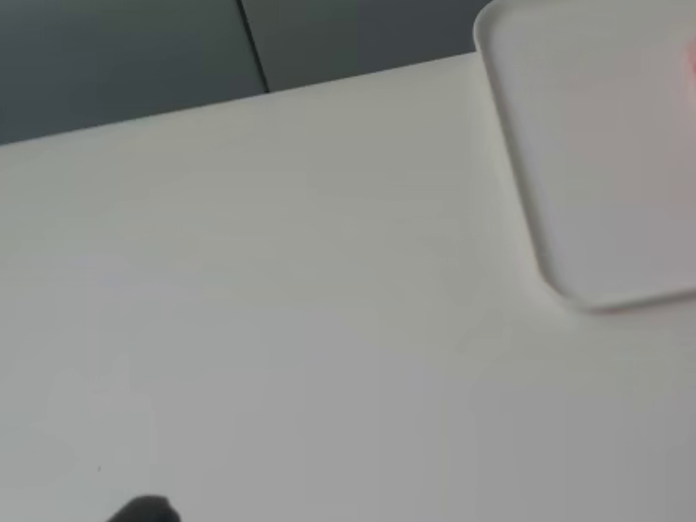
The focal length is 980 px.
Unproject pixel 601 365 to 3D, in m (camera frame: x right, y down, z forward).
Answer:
(0.146, 0.060, 0.562)

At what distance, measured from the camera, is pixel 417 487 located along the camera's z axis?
0.54 metres

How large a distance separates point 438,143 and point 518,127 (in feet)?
0.18

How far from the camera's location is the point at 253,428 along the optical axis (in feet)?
1.88

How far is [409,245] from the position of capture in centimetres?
62.3

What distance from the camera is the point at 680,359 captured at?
557mm

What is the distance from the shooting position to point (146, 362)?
0.60m

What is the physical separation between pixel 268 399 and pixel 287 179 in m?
0.16

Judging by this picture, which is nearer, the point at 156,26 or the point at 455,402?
the point at 455,402

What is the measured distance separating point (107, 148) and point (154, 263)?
0.346ft

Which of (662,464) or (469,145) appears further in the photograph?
(469,145)

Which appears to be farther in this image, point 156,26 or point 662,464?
point 156,26

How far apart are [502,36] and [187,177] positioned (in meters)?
0.24

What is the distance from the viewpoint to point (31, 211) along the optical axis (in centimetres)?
67.7

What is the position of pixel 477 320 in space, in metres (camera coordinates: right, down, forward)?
(0.078, 0.036, 0.589)

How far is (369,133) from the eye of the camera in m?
0.67

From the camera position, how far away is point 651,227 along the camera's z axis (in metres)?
0.60

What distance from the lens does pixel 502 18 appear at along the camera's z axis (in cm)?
70.8

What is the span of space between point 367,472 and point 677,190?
10.43 inches

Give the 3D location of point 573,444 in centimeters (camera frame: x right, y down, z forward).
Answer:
(12.5, 10.2, 53.9)

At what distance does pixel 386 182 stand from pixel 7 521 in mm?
304
